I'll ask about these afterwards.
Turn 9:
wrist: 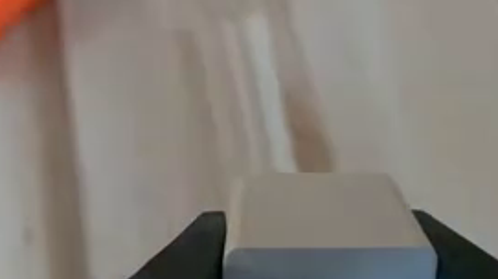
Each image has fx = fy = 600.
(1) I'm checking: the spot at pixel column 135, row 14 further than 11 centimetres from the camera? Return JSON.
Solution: {"result": true}
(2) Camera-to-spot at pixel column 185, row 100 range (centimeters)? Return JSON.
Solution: {"result_cm": 24.4}
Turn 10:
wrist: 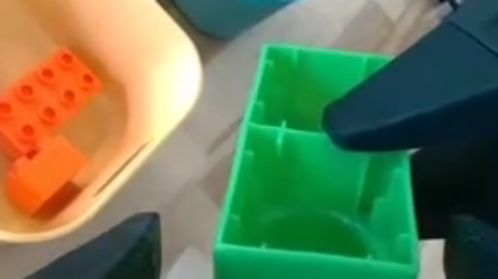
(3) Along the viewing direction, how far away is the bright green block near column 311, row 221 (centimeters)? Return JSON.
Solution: {"result_cm": 13.4}
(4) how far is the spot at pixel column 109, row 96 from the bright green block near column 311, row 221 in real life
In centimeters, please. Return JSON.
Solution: {"result_cm": 25.3}
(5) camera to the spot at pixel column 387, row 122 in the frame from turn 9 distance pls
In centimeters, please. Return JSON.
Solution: {"result_cm": 23.0}
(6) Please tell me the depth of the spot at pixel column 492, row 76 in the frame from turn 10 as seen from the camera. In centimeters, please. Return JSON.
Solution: {"result_cm": 11.9}
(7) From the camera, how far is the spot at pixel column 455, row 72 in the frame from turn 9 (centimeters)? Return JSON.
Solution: {"result_cm": 23.0}
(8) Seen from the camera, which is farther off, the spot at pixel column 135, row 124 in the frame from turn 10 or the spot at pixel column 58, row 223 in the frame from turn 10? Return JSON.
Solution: {"result": "spot at pixel column 135, row 124 in the frame from turn 10"}
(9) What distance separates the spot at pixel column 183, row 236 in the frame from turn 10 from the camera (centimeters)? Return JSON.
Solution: {"result_cm": 36.5}
